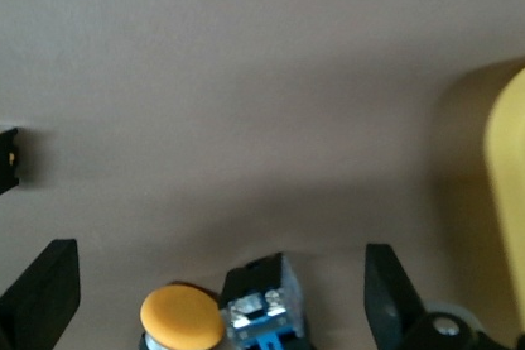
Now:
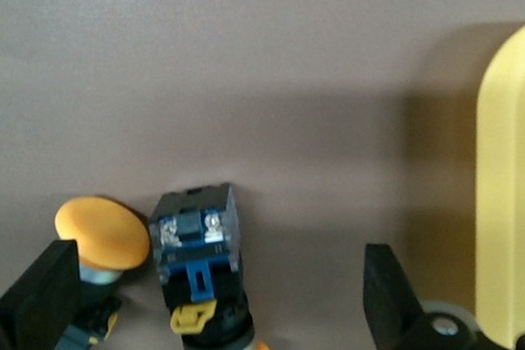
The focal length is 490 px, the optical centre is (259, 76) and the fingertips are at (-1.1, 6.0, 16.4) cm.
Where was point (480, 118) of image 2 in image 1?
[495, 162]
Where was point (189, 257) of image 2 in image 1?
[258, 331]
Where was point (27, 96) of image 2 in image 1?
[96, 209]
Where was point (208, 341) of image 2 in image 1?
out of view
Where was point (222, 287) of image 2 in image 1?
out of view
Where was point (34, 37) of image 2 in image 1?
[93, 158]
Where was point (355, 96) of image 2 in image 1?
[379, 160]
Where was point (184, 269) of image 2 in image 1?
[257, 342]
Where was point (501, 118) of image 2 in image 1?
[515, 157]
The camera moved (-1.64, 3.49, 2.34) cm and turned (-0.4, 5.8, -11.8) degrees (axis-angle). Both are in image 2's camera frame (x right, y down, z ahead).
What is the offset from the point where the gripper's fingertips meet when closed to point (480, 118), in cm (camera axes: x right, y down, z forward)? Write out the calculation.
Match in image 1: (495, 162)
Lens distortion: small
With the camera's turn undone = (495, 162) rotated by (0.4, -5.8, 11.8) degrees = (416, 195)
Shift in y = 195 − 118 = 77 px
Pixels from centre = 195 − 76 = 119 px
Depth = (focal length × move down − pixels from centre × move ahead) / shift = (490 × 3.49 − 119 × 2.34) / 77 = (1710.1 − 278.46) / 77 = 1431.64 / 77 = 18.6 cm
Right of the camera = (x − centre x) × depth / focal length = (480 − 259) × 18.6 / 490 = 8.4 cm
Down from the camera = (y − centre y) × depth / focal length = (118 − 76) × 18.6 / 490 = 1.6 cm
Offset = (right, down, depth) − fingertips = (8.4, 1.6, 18.6) − (-1.1, 6.0, 16.4) = (9.5, -4.4, 2.2) cm
Is that point where the fingertips would close? no
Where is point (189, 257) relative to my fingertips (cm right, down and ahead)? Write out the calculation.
Match in image 1: (258, 331)
Lens distortion: small
With the camera's turn undone = (258, 331) rotated by (0.4, -5.8, 11.8) degrees = (156, 319)
Shift in y = 319 − 257 = 62 px
Pixels from centre = 319 − 76 = 243 px
Depth = (focal length × move down − pixels from centre × move ahead) / shift = (490 × 3.49 − 243 × 2.34) / 62 = (1710.1 − 568.62) / 62 = 1141.48 / 62 = 18.4 cm
Right of the camera = (x − centre x) × depth / focal length = (189 − 259) × 18.4 / 490 = -2.6 cm
Down from the camera = (y − centre y) × depth / focal length = (257 − 76) × 18.4 / 490 = 6.8 cm
Offset = (right, down, depth) − fingertips = (-2.6, 6.8, 18.4) − (-1.1, 6.0, 16.4) = (-1.5, 0.8, 2.0) cm
Is that point where the fingertips would close? no
